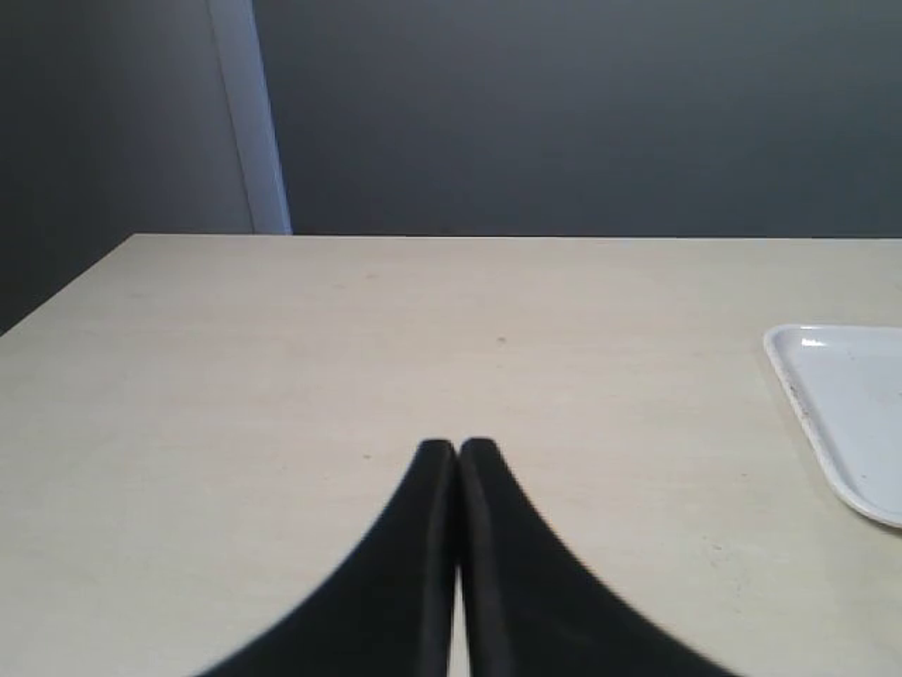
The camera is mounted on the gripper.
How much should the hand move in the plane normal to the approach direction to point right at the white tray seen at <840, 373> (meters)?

Move the gripper 0.260 meters right and 0.134 meters down.

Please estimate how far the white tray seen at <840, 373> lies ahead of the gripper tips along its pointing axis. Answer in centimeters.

I'd say 32.3 centimeters.

